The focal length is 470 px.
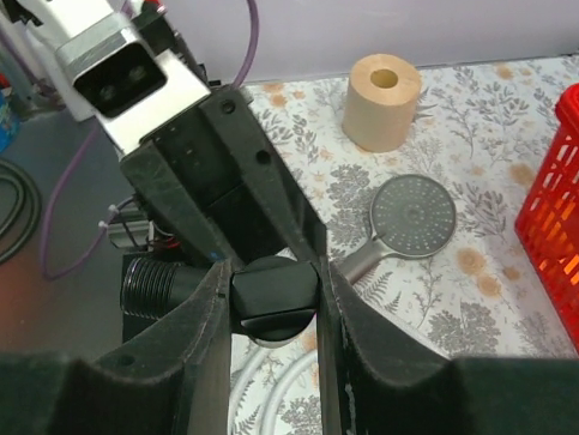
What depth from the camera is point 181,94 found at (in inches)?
10.29

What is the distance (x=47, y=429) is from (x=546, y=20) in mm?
1009

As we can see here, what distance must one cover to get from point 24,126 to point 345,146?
542 mm

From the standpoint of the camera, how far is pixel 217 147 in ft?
0.855

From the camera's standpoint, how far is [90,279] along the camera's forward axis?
0.638 meters

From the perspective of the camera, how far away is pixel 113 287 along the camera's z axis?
63.3 centimetres

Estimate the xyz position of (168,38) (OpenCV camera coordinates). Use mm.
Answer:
(-64, -95, 247)

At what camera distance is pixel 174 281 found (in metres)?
0.156

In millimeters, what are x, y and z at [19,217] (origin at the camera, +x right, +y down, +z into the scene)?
(-400, 0, 689)

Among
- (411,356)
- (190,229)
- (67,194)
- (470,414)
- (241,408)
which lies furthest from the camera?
(67,194)

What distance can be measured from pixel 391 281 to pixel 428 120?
300 mm

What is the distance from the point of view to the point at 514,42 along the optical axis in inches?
34.46

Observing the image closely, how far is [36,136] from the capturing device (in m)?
0.774

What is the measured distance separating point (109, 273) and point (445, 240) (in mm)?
457

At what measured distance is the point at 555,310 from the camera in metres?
0.606

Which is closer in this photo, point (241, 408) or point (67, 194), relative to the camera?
point (241, 408)

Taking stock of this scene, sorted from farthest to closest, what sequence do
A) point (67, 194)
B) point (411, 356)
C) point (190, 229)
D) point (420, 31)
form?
point (420, 31), point (67, 194), point (190, 229), point (411, 356)

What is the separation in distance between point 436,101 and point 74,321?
0.654 meters

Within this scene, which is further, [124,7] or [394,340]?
[124,7]

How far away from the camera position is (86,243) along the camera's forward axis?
0.667m

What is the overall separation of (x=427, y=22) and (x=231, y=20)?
339 millimetres

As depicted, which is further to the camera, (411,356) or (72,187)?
(72,187)

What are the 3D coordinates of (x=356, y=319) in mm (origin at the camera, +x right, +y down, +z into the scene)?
(13, 20, 95)
